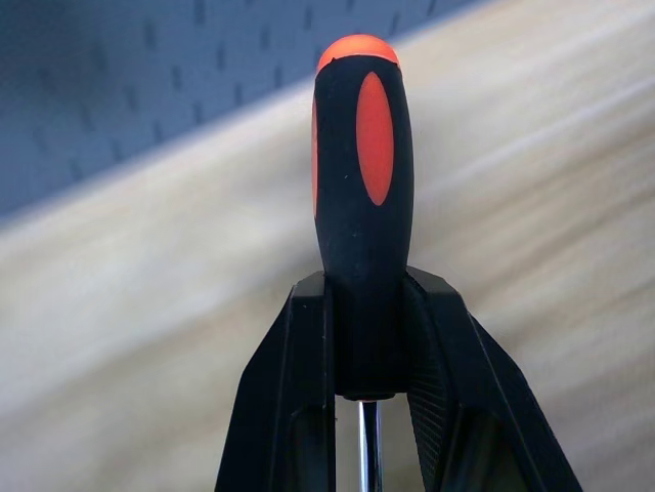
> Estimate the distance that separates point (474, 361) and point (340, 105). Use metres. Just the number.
0.06
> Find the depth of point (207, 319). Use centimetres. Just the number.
19
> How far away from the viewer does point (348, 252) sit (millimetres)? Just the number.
87
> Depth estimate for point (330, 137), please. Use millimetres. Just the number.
92
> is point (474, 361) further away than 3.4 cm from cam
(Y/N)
Y.
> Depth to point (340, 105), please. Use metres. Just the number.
0.09
